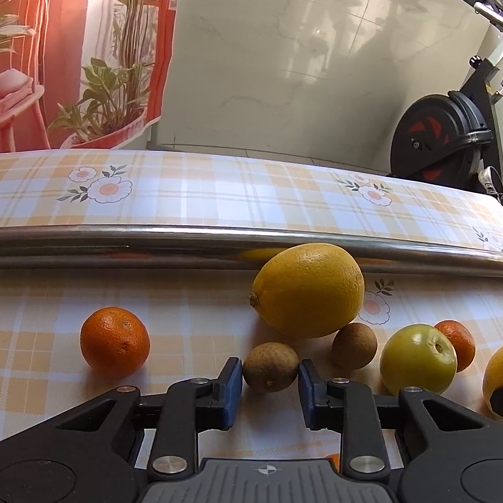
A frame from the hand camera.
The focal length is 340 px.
Panning a tight window horizontally from the green apple toward the small brown fruit near [270, 367]: is that a pan to the left or right?

Left

Suppose I flip the picture like a mirror. Where does the yellow fruit near [308, 292] land relative to the green apple: right or left?

Right

